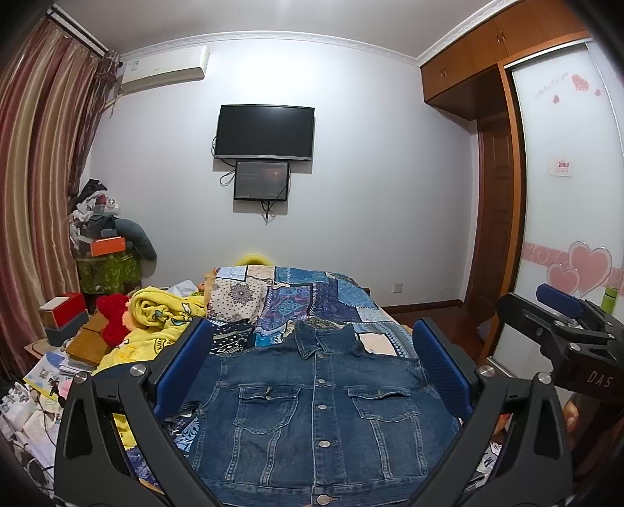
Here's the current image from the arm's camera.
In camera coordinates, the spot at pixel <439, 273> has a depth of 214.4 centimetres.
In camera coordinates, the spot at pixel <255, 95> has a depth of 155.8 centimetres.
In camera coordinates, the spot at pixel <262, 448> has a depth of 26.3 centimetres.
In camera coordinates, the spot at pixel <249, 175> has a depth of 161.9 centimetres.
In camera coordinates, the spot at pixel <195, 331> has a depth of 9.9 centimetres.
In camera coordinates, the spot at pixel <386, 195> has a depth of 189.5 centimetres.
